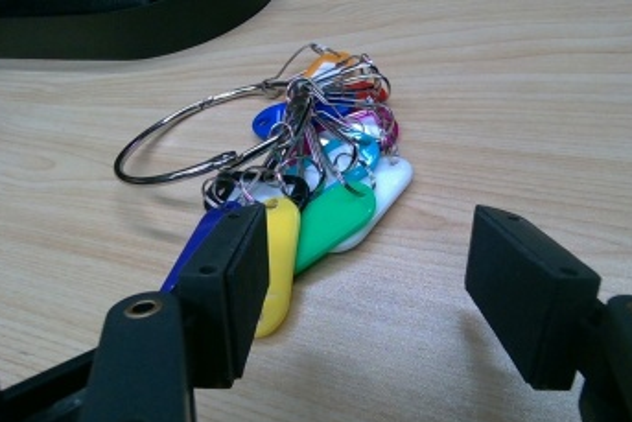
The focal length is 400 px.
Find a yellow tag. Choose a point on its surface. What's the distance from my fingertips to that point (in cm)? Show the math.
Where the fingertips would meet: at (368, 244), depth ≈ 11.2 cm
Yellow tag: at (280, 209), depth ≈ 13.4 cm
Forward = object depth - fingertip depth = 13.4 - 11.2 = 2.2 cm
Right of the fingertips ≈ -2.7 cm
Down from the fingertips ≈ -1.0 cm
Total distance = sqrt(forward^2 + right^2 + down^2) = sqrt(2.2^2 + (-2.7)^2 + (-1.0)^2) = 3.6 cm
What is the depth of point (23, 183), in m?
0.192
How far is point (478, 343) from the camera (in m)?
0.110
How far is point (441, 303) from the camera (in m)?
0.119
